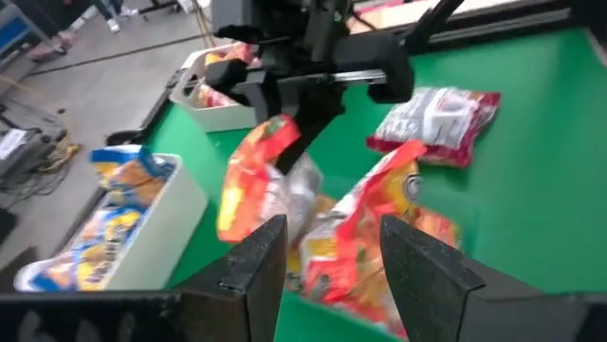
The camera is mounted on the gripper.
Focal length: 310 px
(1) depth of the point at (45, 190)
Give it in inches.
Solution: Maybe 90.4 in.
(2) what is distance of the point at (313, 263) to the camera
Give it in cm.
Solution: About 19.2 cm.
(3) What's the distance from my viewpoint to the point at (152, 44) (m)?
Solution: Roughly 3.444 m from the viewpoint.
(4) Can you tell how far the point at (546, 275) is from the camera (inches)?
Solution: Somewhere near 10.2 in.
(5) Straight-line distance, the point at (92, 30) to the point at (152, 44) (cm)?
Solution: ~197.1 cm
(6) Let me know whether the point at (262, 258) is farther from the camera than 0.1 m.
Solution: No
